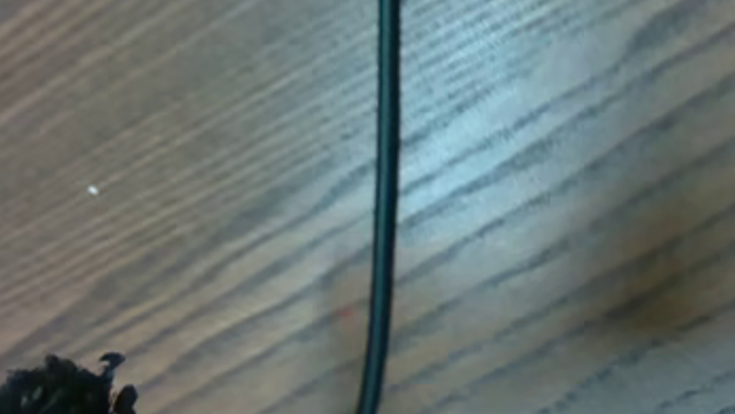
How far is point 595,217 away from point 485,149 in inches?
1.16

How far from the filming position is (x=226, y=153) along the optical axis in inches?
6.95

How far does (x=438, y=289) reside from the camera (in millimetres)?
163

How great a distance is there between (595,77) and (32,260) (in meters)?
0.151

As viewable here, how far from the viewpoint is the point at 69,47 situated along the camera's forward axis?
0.613 ft

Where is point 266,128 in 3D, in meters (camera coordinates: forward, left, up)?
(0.173, 0.024, 0.020)

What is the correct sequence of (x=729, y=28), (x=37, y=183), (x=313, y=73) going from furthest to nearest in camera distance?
1. (x=37, y=183)
2. (x=313, y=73)
3. (x=729, y=28)

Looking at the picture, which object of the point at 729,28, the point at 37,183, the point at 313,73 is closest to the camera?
the point at 729,28

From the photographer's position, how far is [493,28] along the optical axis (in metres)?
0.156

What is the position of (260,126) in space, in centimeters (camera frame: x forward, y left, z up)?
(17.3, 2.6, 2.0)

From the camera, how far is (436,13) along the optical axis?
0.159 m

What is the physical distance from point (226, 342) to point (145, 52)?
0.252 feet

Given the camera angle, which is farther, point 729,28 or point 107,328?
point 107,328

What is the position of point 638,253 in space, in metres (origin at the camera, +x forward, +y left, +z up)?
(0.150, -0.061, -0.011)

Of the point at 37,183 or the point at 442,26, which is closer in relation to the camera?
the point at 442,26

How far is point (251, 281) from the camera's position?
0.579ft

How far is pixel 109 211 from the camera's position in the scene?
0.610 ft

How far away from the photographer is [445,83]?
0.524 ft

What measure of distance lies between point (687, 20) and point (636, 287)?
0.061 meters

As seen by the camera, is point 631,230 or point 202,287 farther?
point 202,287

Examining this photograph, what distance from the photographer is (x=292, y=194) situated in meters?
0.172

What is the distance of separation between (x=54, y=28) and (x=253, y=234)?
0.255 feet
